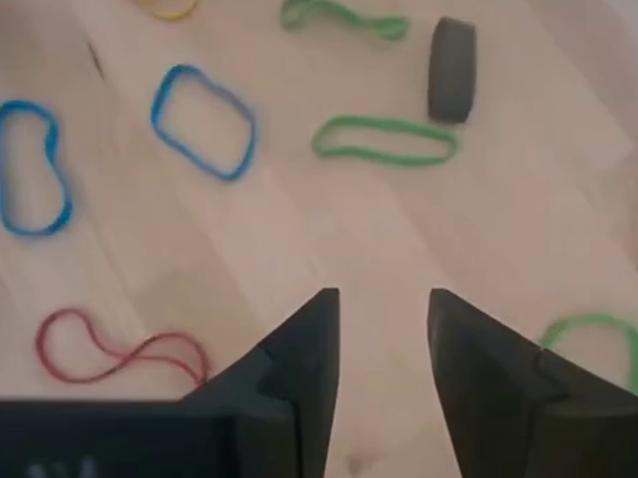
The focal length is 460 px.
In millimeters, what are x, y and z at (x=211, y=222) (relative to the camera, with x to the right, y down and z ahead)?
(-54, -9, 236)

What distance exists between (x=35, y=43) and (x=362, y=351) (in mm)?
237

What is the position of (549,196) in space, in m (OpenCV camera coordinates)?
(0.128, -0.024, 0.249)

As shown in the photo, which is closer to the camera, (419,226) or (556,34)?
(419,226)

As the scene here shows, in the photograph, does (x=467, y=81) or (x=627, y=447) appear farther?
(x=467, y=81)

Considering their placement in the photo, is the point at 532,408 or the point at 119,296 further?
the point at 119,296

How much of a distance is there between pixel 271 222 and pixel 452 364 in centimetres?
16.2

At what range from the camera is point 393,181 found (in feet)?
0.808

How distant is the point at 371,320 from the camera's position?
23.0cm

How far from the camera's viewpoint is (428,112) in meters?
0.255

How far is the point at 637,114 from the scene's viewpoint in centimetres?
26.3

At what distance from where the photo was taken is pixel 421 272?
0.237 m

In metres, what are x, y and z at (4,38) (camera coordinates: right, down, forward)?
(-0.167, -0.107, 0.250)

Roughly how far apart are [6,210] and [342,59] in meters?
0.191

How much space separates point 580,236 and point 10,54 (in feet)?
1.056

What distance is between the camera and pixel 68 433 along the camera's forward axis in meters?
0.035

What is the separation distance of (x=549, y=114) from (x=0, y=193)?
29.6 centimetres

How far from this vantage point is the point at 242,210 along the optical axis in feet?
0.782

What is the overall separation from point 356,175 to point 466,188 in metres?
0.061

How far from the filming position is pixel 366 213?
0.242 metres

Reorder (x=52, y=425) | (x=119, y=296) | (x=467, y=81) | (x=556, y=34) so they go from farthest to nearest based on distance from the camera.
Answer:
(x=556, y=34) → (x=467, y=81) → (x=119, y=296) → (x=52, y=425)

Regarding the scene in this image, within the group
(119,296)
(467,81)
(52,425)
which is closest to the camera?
(52,425)

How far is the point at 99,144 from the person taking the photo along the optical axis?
0.792ft
